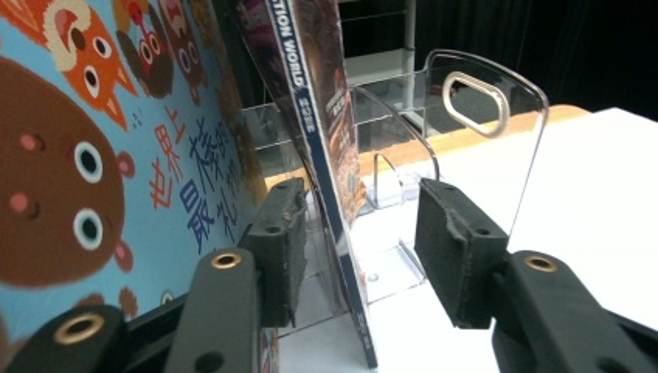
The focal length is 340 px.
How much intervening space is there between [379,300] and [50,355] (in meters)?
0.324

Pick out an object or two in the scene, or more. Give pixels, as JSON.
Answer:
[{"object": "blue animal book", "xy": [93, 156]}, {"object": "thin magazine", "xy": [326, 117]}]

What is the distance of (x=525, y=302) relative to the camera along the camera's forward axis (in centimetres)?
6.0

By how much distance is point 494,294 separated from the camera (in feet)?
0.239

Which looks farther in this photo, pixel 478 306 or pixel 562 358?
pixel 478 306

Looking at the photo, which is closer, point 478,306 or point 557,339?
point 557,339

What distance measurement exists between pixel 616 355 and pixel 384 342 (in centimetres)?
27.6

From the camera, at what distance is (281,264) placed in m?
0.076

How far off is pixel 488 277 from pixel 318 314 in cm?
25.9

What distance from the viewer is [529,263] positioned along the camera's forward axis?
0.228 feet

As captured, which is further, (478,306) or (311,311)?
(311,311)

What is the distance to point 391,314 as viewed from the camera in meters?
0.332

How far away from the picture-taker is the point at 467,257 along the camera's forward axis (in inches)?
2.92

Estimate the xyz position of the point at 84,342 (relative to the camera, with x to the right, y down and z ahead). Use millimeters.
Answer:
(-37, 24, 51)

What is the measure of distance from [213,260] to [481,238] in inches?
2.24

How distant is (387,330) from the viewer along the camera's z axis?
313mm

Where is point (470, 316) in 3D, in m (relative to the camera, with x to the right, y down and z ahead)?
(0.033, 0.030, 0.078)

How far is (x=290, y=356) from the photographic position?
266 millimetres
